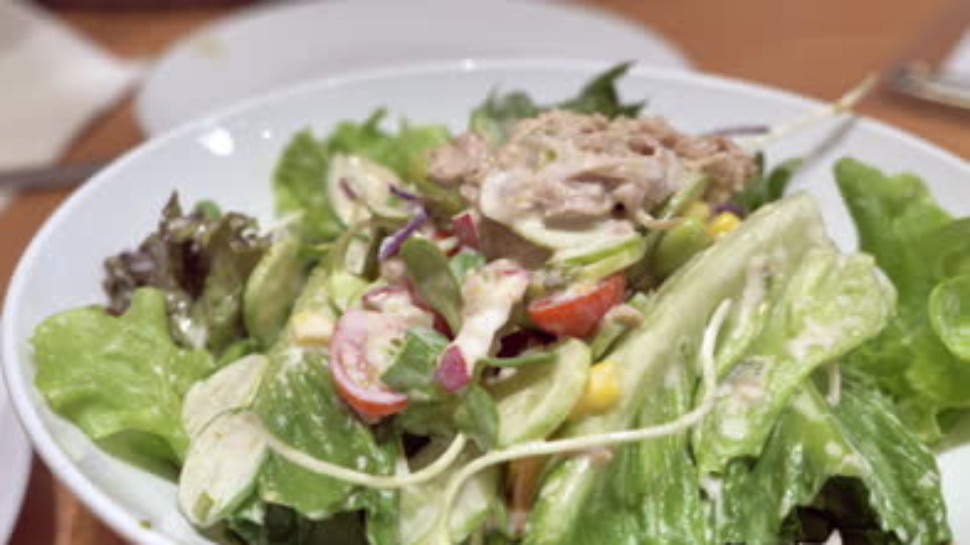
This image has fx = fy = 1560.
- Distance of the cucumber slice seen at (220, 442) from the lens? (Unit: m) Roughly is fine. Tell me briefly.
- From the lens, the cucumber slice seen at (220, 442) is about 0.35m away.
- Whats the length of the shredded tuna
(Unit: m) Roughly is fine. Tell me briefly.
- The longest visible dimension of the shredded tuna is 0.08m.
